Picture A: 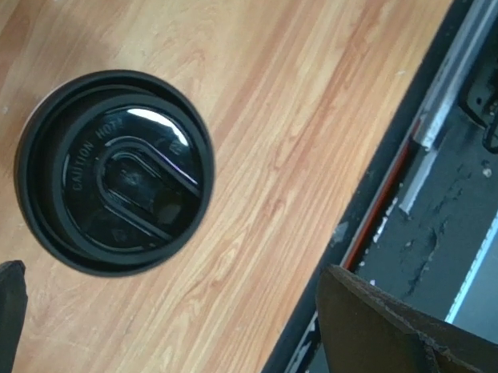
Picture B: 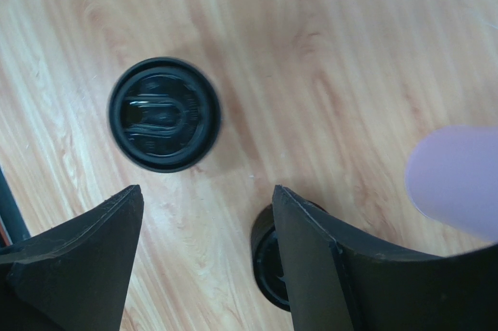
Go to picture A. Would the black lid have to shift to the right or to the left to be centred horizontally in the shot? right
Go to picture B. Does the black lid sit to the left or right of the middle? left
